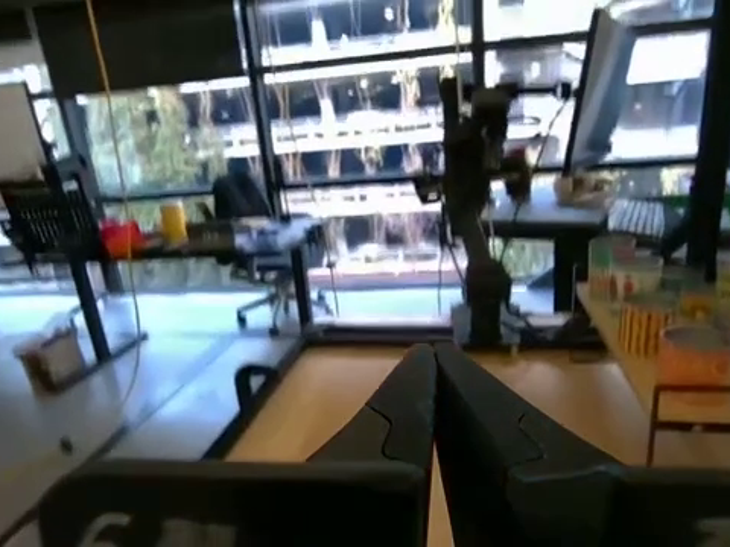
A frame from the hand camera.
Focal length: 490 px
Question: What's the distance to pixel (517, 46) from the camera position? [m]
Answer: About 3.146 meters

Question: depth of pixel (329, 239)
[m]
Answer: About 3.743 meters

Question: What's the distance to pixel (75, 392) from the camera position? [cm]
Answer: About 279.9 centimeters

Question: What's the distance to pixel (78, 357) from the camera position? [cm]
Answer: About 305.5 centimeters

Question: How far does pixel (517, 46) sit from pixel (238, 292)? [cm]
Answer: About 275.1 centimeters

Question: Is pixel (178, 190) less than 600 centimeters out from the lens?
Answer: Yes

